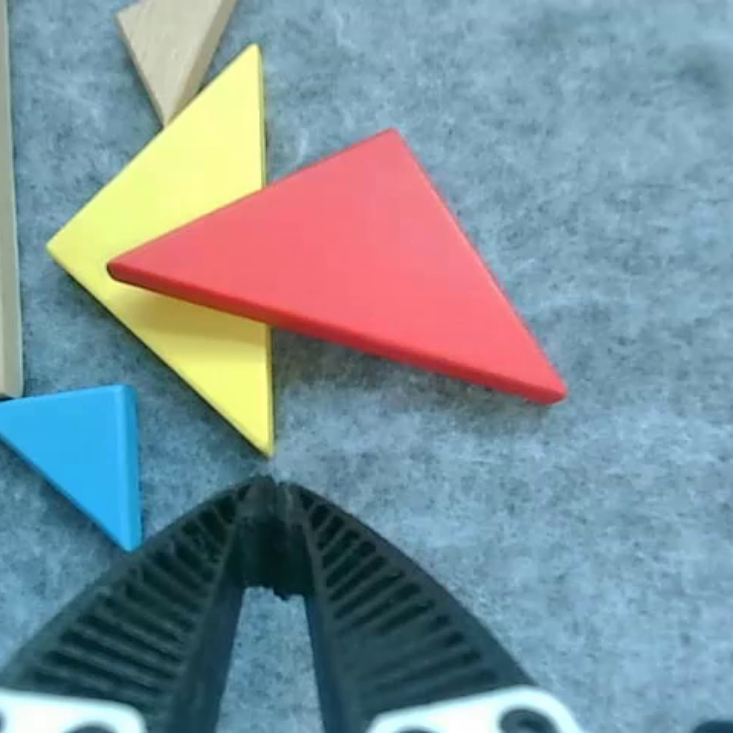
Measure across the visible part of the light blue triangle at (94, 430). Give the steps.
True size ≈ 2.4 cm
Edges: (50, 481), (132, 389)
Size in pixels = sqrt((132 - 50)^2 + (481 - 389)^2) = 123 px
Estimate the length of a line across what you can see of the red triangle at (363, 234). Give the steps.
True size ≈ 4.6 cm
Edges: (333, 341), (393, 132)
Size in pixels = sqrt((393 - 333)^2 + (341 - 132)^2) = 217 px
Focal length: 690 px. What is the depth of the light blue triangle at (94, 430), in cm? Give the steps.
Distance from the camera = focal length * true size / size in pixels = 690 * 2.4 / 123 = 13.5 cm
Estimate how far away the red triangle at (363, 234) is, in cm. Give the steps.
Distance from the camera = focal length * true size / size in pixels = 690 * 4.6 / 217 = 14.6 cm
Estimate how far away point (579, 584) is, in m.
0.134
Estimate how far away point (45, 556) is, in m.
0.142
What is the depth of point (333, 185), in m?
0.138
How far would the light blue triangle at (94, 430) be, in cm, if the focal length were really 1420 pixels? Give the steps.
Distance from the camera = focal length * true size / size in pixels = 1420 * 2.4 / 123 = 27.7 cm
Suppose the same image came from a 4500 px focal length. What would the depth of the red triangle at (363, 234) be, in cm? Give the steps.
Distance from the camera = focal length * true size / size in pixels = 4500 * 4.6 / 217 = 95.4 cm
